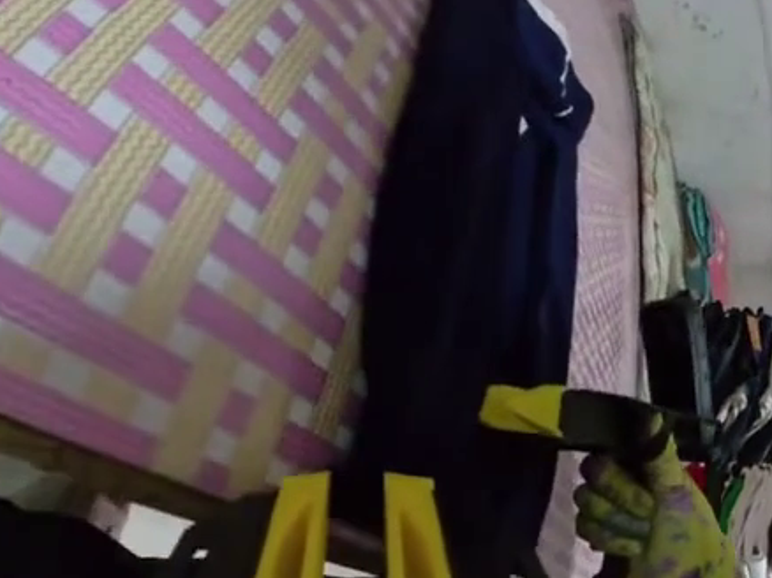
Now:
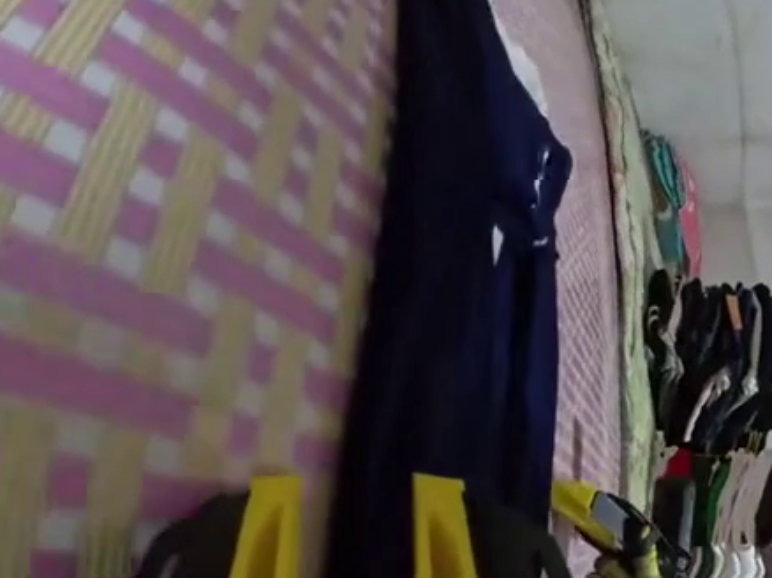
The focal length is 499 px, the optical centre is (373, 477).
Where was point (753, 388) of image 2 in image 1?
[770, 409]
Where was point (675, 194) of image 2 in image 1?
[706, 244]
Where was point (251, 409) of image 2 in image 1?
[286, 67]
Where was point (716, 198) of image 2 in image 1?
[747, 257]
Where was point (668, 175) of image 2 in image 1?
[701, 226]
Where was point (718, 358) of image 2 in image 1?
[736, 376]
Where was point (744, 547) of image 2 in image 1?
[756, 559]
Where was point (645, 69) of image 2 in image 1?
[685, 120]
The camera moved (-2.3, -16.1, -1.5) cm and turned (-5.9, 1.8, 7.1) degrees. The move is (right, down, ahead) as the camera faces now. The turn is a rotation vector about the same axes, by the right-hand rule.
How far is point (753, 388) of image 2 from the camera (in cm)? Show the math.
Same point in image 1: (770, 409)
Lens distortion: too large to triangulate
Depth ≈ 96.6 cm
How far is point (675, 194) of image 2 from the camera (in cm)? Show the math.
Same point in image 1: (706, 244)
Lens distortion: too large to triangulate
Depth ≈ 163.2 cm
